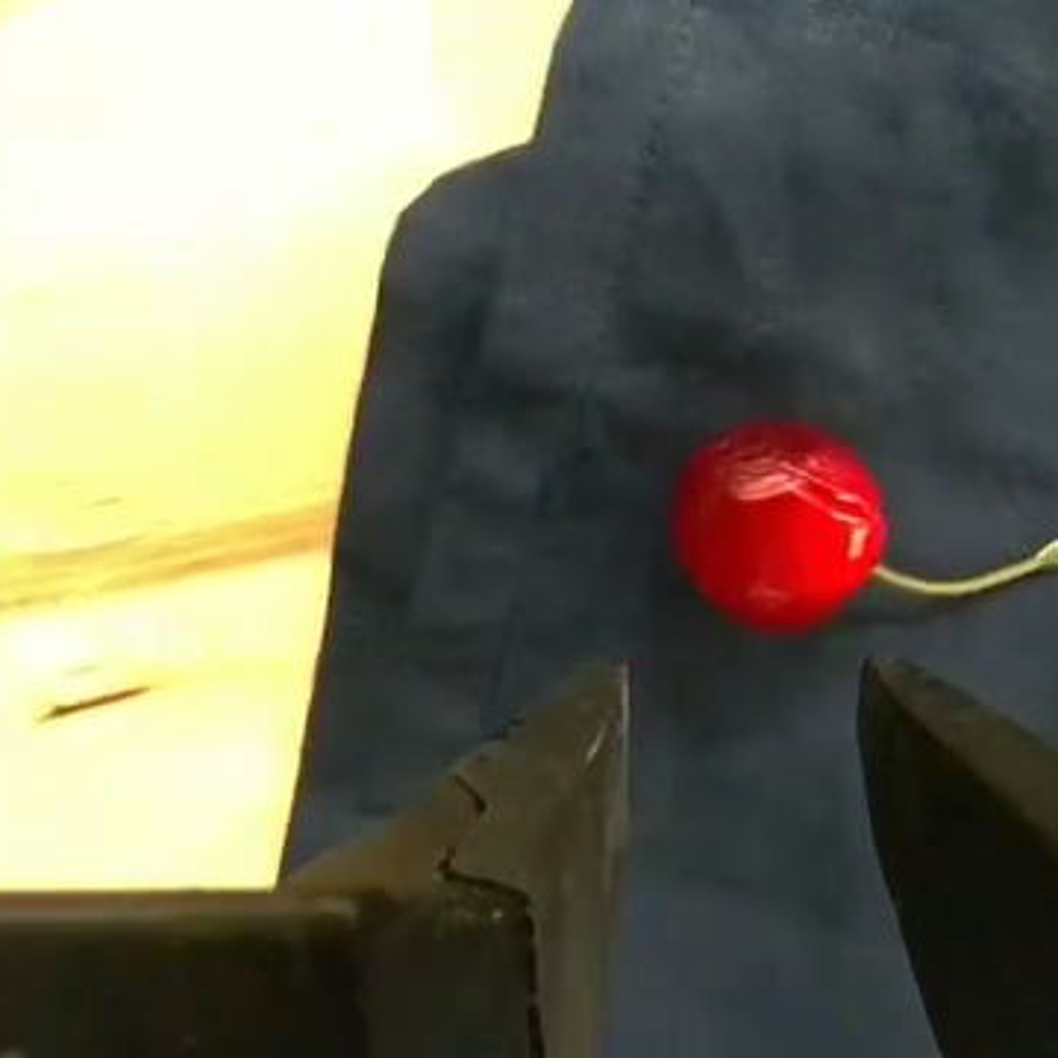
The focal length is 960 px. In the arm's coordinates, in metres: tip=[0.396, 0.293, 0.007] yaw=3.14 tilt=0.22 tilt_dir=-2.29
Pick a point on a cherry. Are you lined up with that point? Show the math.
Cherry: pixel (777, 527)
Going straight down, the gripper lands at: (749, 686)
Offset right in the picture ≈ 0.000 m
Offset up in the picture ≈ 0.021 m
Picture right, in the arm's axes = (cos(yaw), sin(yaw)) = (cos(3.14), sin(3.14)) = (-1.000, 0.002)
Picture up, in the arm's axes = (-sin(yaw), cos(yaw)) = (-0.002, -1.000)
Move = offset right × picture right + offset up × picture up = 0.000 × (-1.000, 0.002) + 0.021 × (-0.002, -1.000) = (0.000, -0.021) m
Goal = tip + move = (0.396, 0.293) + (0.000, -0.021) = (0.396, 0.272) m
Length of the move = √(0.000² + (-0.021)²) = 0.021 m
Lined up (within 0.02 m)? 0.021 ≥ 0.02, so no
